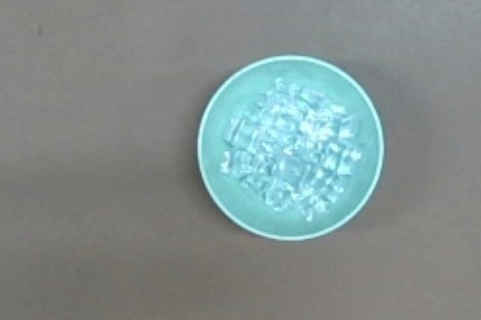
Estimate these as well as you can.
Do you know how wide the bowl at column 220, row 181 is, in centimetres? Best guess: 13.7 cm.
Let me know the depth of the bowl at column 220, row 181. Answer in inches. The bowl at column 220, row 181 sits about 22.1 in away.
